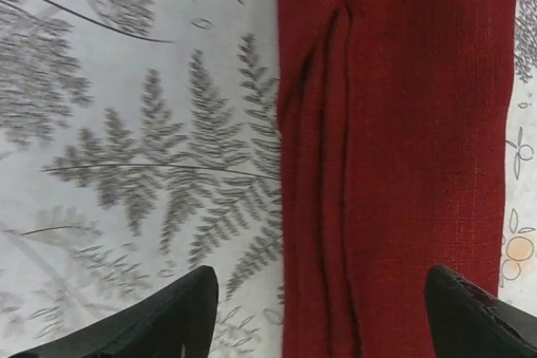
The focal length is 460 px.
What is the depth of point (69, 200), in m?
0.17
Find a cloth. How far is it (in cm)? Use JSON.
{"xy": [398, 30], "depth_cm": 16.2}
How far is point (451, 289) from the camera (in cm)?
12.3
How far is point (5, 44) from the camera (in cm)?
15.8
